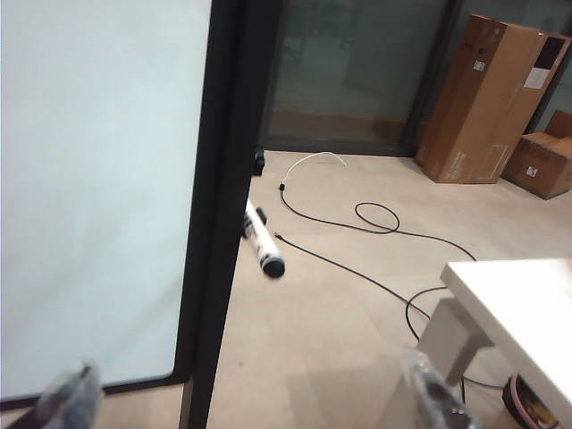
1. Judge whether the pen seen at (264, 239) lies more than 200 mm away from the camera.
Yep.
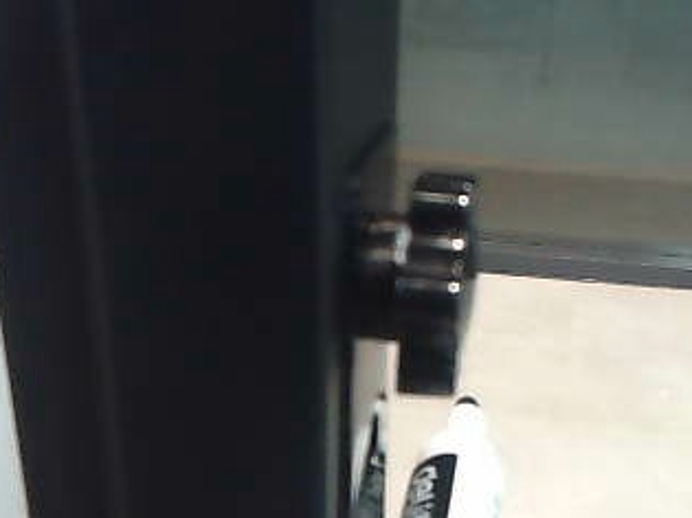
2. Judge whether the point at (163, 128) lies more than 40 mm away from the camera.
Yep.
